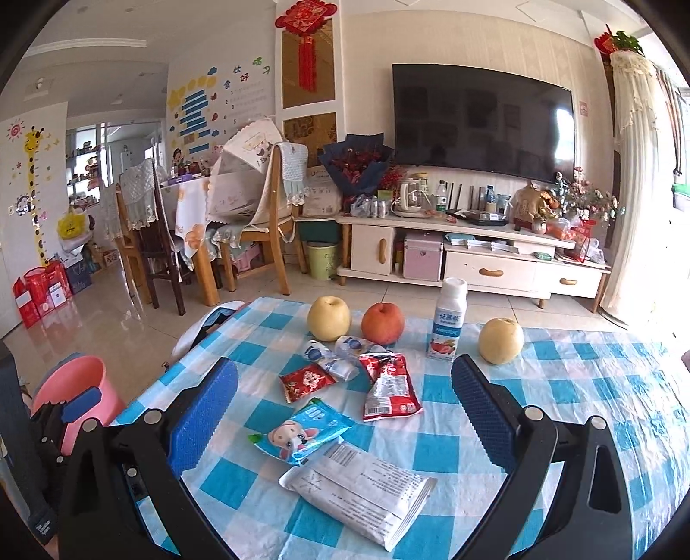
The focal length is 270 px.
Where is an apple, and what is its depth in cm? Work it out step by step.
Location: (382, 323)
Edge pixels: (362, 316), (403, 329)
Apparent size = √((403 - 362)² + (329 - 316)²) = 43 px
Physical size ≈ 7.5 cm
Depth = focal length × physical size / apparent size = 270 × 7.5 / 43 = 47.1 cm
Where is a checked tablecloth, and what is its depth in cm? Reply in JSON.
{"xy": [560, 387], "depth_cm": 30.9}
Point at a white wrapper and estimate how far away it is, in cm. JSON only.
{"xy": [362, 490], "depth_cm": 20.8}
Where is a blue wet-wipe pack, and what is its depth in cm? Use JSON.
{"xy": [306, 433], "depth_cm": 26.9}
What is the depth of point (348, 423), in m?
0.296
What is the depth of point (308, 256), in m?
1.785
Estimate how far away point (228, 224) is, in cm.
153.6
